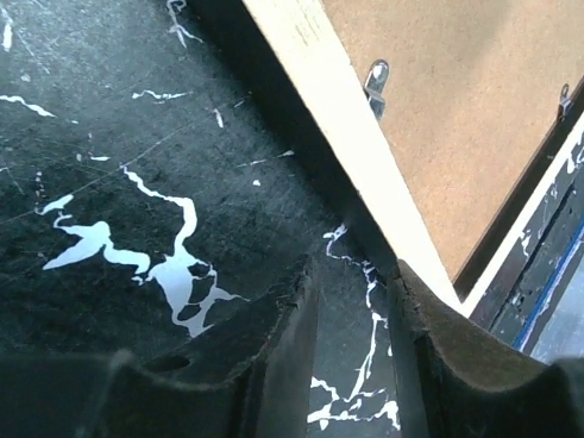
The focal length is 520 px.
From this vantage point, how far off is point <418, 49>? Use a full sentence. The range from the camera to point <418, 49> is 14.5 cm.
how far away is point <70, 22> from the camera in this shot
Use a full sentence. By my estimate, point <70, 22> is 9.1 cm from the camera.
Tell me the distance between the camera and point <214, 151>. Use a full sentence. By my estimate, point <214, 151> is 12.2 cm from the camera.
Range to point <363, 45>? Use a full sentence. The depth of point <363, 45> is 12.8 cm.
Point <2, 251> nearer to the lens than point <230, 158>? (Y/N) Y
From the camera, how far is point <14, 81>? Use a full sentence. The photo places point <14, 81> at a depth of 8.9 cm.
How far is point <2, 251> away from point <230, 158>? Use a full sentence. As the crow flies, point <2, 251> to point <230, 158> is 5.0 cm.
